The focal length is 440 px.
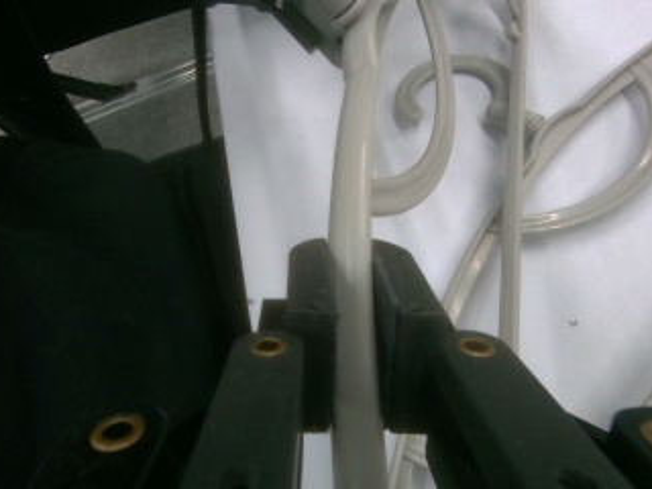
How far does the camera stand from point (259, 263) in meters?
0.236

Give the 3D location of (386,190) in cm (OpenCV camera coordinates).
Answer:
(1.5, -1.4, 11.3)

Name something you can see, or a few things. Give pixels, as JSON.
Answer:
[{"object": "raised grey hanger", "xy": [353, 253]}]

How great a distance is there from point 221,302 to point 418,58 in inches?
7.62

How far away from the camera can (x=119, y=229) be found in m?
0.302

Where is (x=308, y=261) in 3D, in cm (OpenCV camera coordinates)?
(-0.4, 0.4, 9.5)

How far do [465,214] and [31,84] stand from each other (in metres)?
0.399

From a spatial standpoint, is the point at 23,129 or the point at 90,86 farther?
the point at 90,86

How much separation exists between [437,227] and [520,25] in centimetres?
14.1

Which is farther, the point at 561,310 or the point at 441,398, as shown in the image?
the point at 561,310

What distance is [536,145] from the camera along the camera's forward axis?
0.226 m

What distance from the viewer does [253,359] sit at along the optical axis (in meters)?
0.066

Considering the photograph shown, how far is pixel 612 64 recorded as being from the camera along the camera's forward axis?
0.242 m

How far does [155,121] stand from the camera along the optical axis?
1.245 meters

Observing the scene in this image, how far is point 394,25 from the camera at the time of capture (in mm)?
292

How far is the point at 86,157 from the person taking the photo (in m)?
0.335

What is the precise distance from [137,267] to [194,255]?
0.123 ft

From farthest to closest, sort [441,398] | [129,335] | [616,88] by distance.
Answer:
[129,335]
[616,88]
[441,398]
